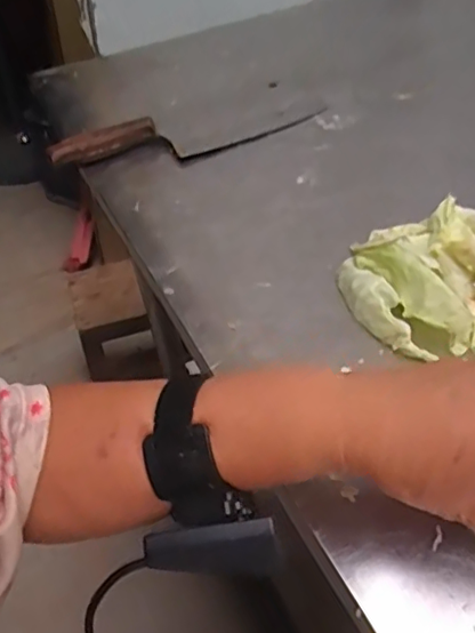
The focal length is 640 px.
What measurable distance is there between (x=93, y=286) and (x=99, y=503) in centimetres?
103.3

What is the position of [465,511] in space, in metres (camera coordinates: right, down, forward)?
(0.109, 0.093, 0.311)

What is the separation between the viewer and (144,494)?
0.332 meters

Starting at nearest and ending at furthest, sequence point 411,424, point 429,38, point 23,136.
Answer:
point 411,424 → point 429,38 → point 23,136

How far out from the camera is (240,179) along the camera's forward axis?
2.059ft

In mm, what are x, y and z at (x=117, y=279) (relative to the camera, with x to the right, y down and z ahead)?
(-255, -79, 1341)

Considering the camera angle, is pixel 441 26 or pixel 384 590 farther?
pixel 441 26

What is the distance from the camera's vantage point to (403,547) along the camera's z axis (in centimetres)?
34.3

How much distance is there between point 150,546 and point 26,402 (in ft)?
0.325

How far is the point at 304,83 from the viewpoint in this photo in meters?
0.793

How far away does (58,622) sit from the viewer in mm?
1093

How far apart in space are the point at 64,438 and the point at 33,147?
2.178 metres

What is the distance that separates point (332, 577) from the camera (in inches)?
13.64

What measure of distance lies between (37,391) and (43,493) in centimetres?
5.4

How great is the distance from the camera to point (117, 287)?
52.67 inches

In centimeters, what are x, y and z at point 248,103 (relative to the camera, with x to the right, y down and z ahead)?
(1.2, -24.6, 73.4)

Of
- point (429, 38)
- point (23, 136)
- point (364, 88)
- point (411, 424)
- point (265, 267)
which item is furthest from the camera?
point (23, 136)

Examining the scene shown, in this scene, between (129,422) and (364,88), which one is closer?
(129,422)

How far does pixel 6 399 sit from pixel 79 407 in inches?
1.48

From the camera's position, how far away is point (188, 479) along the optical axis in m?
0.321

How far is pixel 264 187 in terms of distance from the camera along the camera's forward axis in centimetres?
61.5

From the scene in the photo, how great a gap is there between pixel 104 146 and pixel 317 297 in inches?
12.53

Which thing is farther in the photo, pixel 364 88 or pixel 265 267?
pixel 364 88
